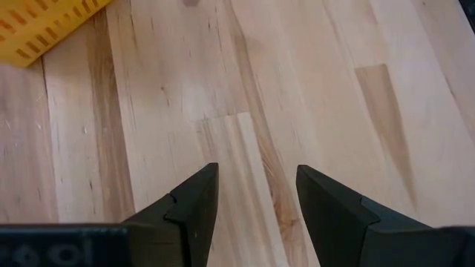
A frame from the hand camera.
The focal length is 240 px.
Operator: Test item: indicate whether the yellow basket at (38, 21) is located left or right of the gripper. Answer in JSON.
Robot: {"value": "left"}
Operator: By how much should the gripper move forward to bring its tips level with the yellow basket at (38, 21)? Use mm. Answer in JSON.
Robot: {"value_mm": 59}
